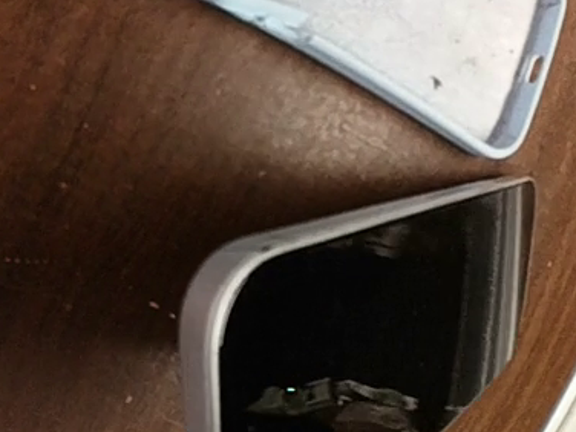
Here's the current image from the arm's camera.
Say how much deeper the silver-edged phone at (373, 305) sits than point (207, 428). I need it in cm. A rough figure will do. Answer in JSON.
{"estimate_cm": 3}
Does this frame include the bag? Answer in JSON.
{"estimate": false}
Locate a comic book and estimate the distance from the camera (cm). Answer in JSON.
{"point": null, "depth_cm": null}
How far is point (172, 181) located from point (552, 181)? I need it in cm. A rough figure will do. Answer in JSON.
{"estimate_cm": 14}
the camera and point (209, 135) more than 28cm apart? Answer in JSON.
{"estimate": false}
